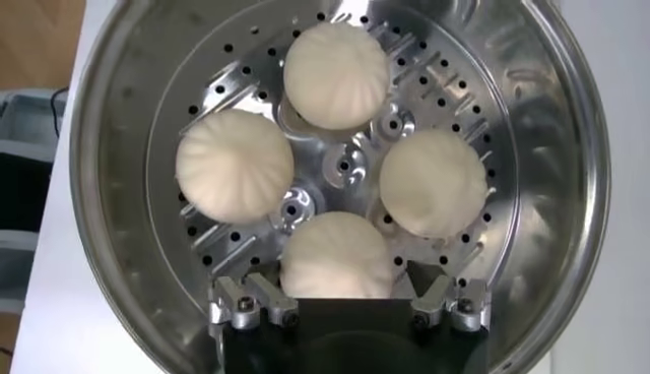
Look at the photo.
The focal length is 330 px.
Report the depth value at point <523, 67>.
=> Around 0.226 meters
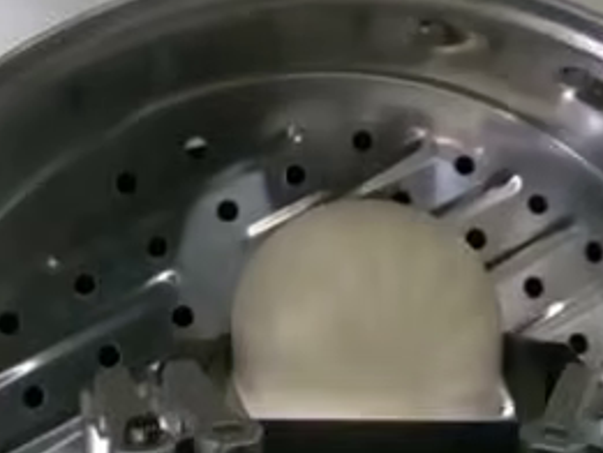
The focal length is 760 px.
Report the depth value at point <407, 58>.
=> Around 0.230 meters
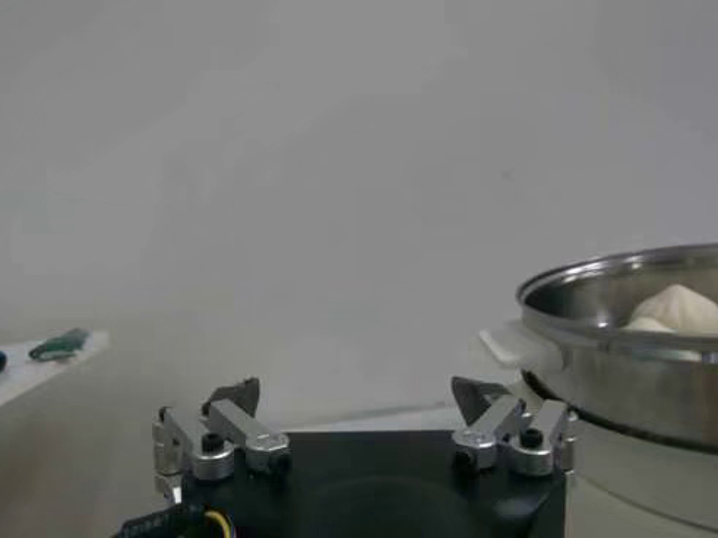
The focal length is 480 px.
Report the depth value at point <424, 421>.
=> Around 0.690 meters
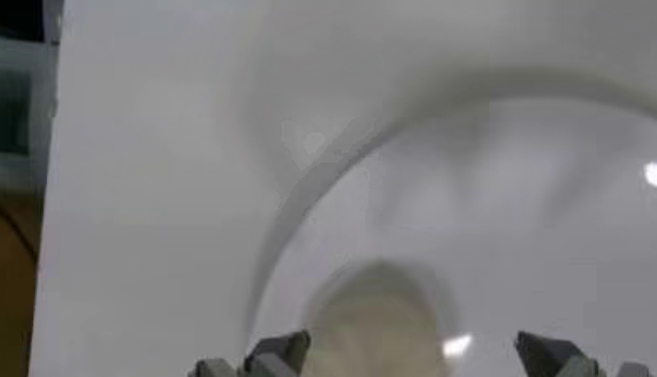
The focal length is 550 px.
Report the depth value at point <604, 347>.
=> Around 0.291 meters
